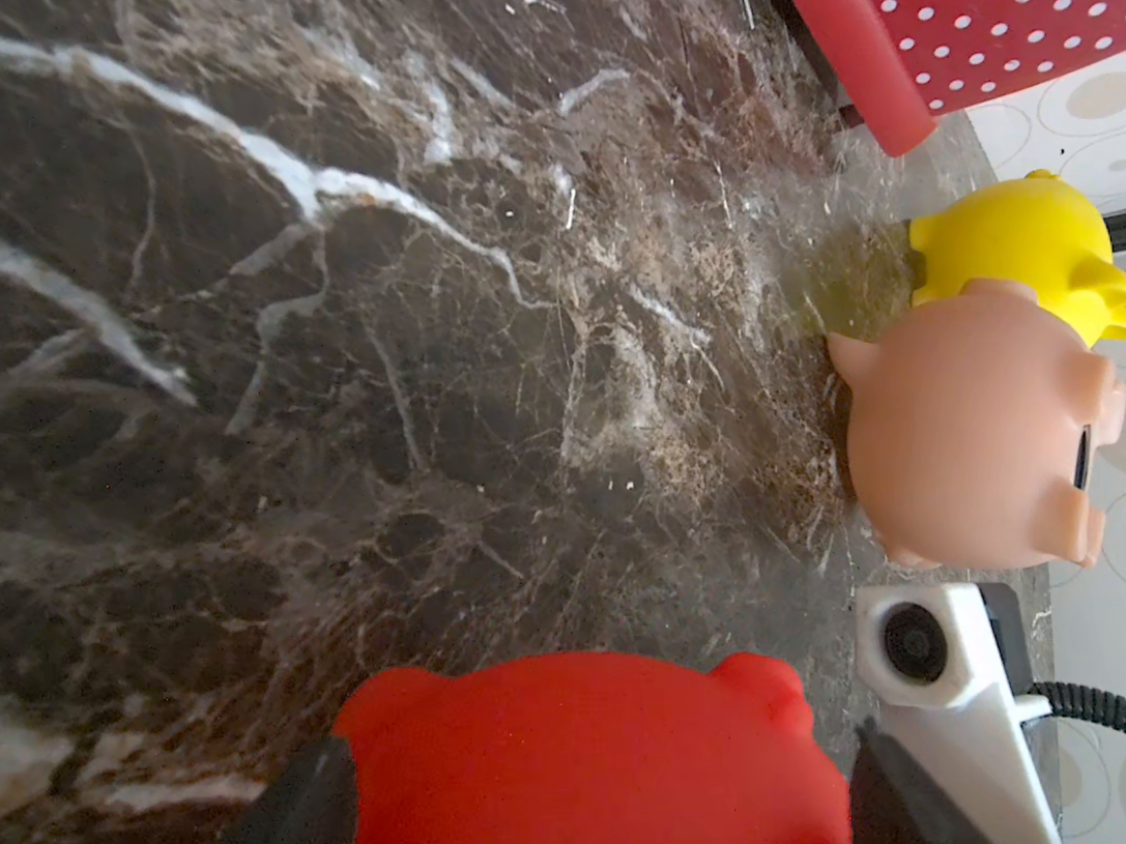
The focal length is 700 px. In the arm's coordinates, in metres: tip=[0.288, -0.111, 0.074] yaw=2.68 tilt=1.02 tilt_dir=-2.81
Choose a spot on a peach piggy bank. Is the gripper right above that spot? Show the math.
Peach piggy bank: at (983, 413)
Going straight down, the gripper lands at: (514, 748)
Error right in the image ≈ 0.225 m
Error up in the image ≈ 0.069 m
Image right, in the arm's axes = (cos(yaw), sin(yaw)) = (cos(2.68), sin(2.68)) = (-0.895, 0.445)
Image up, in the arm's axes = (-sin(yaw), cos(yaw)) = (-0.445, -0.895)
Move = error right · image right + error up · image up = 0.225 · (-0.895, 0.445) + 0.069 · (-0.445, -0.895) = (-0.232, 0.038) m
New position = tip + move = (0.288, -0.111) + (-0.232, 0.038) = (0.056, -0.073) m
Length of the move = √((-0.232)² + 0.038²) = 0.235 m
Lined up (within 0.02 m)? 0.235 ≥ 0.02, so no
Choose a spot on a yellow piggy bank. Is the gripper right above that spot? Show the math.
Yellow piggy bank: at (1025, 232)
Going straight down, the gripper lands at: (514, 748)
Error right in the image ≈ 0.375 m
Error up in the image ≈ 0.183 m
Image right, in the arm's axes = (cos(yaw), sin(yaw)) = (cos(2.68), sin(2.68)) = (-0.895, 0.445)
Image up, in the arm's axes = (-sin(yaw), cos(yaw)) = (-0.445, -0.895)
Move = error right · image right + error up · image up = 0.375 · (-0.895, 0.445) + 0.183 · (-0.445, -0.895) = (-0.417, 0.003) m
New position = tip + move = (0.288, -0.111) + (-0.417, 0.003) = (-0.129, -0.108) m
Length of the move = √((-0.417)² + 0.003²) = 0.417 m
Lined up (within 0.02 m)? 0.417 ≥ 0.02, so no
